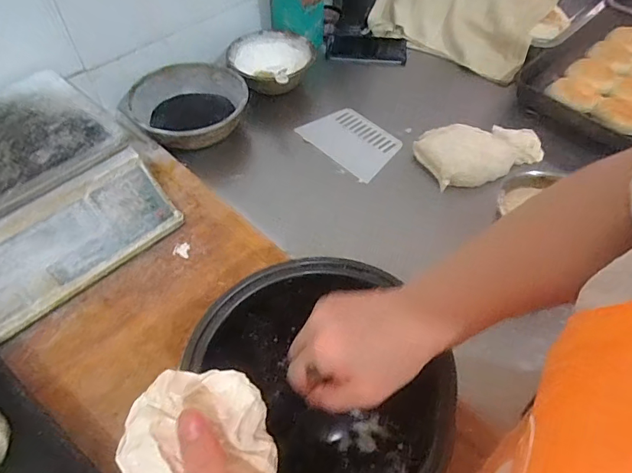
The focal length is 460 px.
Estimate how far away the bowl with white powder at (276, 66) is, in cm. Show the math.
Opposite edges: (225, 55), (317, 55)
Actual size ≈ 17.7 cm
Size in the image = 317 − 225 = 92 px
Depth = focal length × actual size ÷ size in the image = 460 × 17.7 ÷ 92 = 88.5 cm
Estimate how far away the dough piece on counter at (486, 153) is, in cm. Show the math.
Opposite edges: (415, 159), (541, 144)
Actual size ≈ 22.0 cm
Size in the image = √((541 − 415)² + (159 − 144)²) = 127 px
Depth = focal length × actual size ÷ size in the image = 460 × 22.0 ÷ 127 = 79.7 cm
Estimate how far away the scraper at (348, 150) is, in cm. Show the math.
Opposite edges: (303, 124), (373, 178)
Actual size ≈ 16.0 cm
Size in the image = √((373 − 303)² + (178 − 124)²) = 88 px
Depth = focal length × actual size ÷ size in the image = 460 × 16.0 ÷ 88 = 83.6 cm
